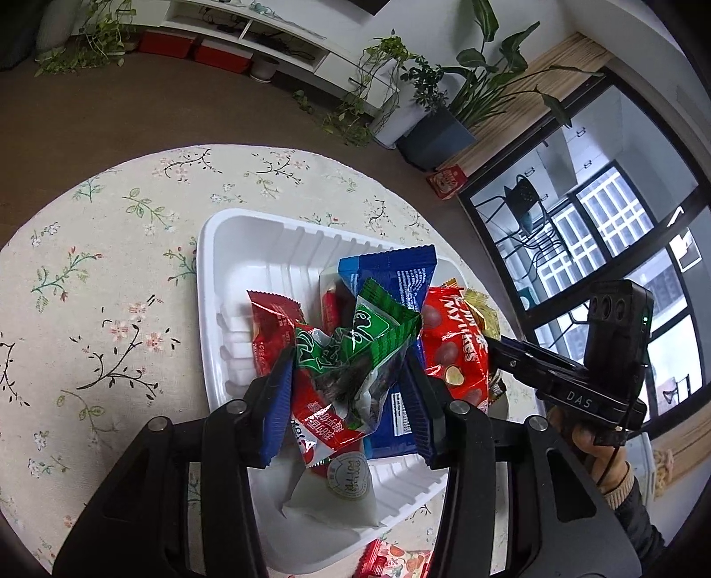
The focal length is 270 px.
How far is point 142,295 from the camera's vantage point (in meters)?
0.119

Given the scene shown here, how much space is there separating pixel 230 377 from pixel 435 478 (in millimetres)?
162

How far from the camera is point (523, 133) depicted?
2151mm

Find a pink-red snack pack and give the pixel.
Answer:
[391, 558]

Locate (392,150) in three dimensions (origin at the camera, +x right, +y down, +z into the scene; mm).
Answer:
(402, -1200, 2219)

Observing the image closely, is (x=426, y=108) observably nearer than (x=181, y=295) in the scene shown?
No

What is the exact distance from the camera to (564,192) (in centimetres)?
245.1

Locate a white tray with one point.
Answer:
[248, 249]

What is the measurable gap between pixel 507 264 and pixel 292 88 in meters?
2.786

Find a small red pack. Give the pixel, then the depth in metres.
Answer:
(271, 328), 0.146 metres

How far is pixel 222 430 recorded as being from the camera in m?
0.062

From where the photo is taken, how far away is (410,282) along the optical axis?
16.4cm

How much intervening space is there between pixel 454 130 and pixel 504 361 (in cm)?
241.9

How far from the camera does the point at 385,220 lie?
305 mm

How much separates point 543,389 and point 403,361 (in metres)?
0.138

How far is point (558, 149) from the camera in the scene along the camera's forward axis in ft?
7.506

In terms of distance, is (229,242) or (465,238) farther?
(465,238)

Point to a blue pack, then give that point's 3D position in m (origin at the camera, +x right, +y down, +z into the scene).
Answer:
(391,275), at (0.027, -0.007, 0.168)

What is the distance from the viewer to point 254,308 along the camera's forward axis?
14.7 cm

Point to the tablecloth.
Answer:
(89, 288)

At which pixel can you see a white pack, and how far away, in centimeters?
(342,494), 10.0 centimeters

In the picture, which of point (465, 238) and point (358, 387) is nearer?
point (358, 387)

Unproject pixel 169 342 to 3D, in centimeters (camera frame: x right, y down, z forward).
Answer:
(-9.1, 2.9, 11.9)
